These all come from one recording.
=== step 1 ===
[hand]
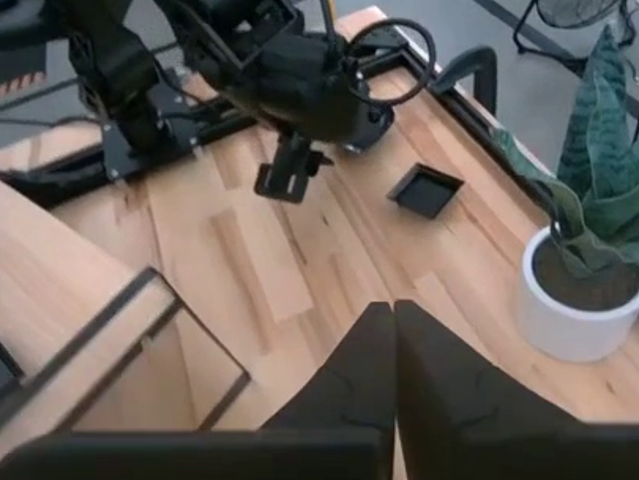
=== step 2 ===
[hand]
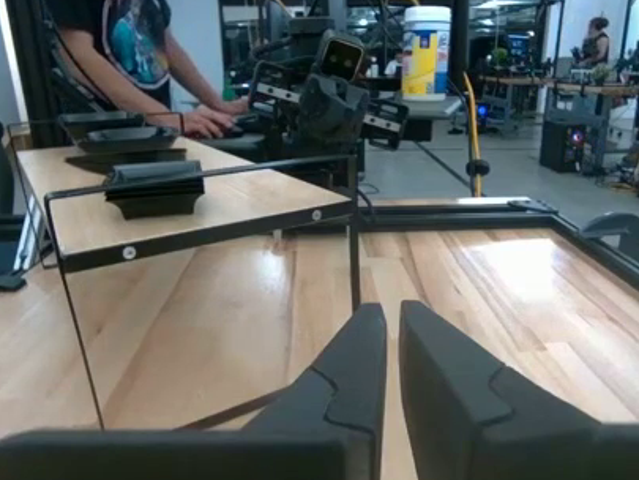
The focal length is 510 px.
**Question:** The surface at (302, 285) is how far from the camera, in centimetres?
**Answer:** 59.4 cm

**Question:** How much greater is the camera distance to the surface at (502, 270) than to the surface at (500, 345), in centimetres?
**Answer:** 16.1 cm

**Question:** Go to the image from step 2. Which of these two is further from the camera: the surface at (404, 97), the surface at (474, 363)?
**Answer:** The surface at (404, 97)

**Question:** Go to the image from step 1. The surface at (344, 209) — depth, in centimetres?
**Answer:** 57.3 cm

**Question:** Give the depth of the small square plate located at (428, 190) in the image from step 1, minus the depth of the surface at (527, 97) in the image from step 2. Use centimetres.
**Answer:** -456.7 cm

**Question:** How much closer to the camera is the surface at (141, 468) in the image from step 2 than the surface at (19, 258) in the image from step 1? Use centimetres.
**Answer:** 37.5 cm

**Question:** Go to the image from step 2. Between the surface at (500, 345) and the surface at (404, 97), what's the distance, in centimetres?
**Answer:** 88.3 cm

